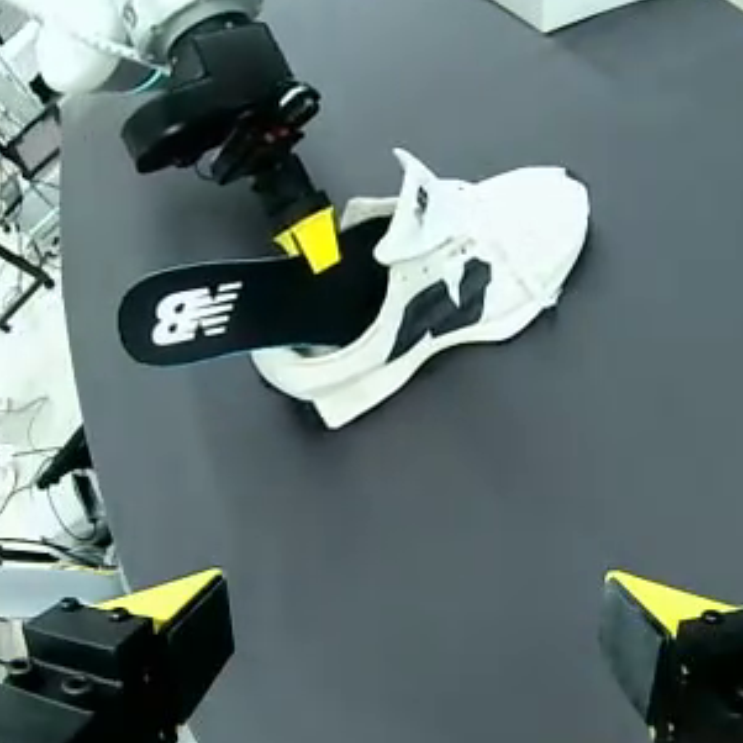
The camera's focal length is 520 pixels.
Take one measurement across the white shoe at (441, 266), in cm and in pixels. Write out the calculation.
Actual size ≈ 25.4 cm
Edges: (326, 425), (511, 171)
Apparent size = √((511 − 326)² + (425 − 171)²) = 314 px
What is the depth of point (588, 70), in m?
0.47
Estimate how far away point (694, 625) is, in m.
0.07
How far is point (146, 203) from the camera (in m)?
0.56
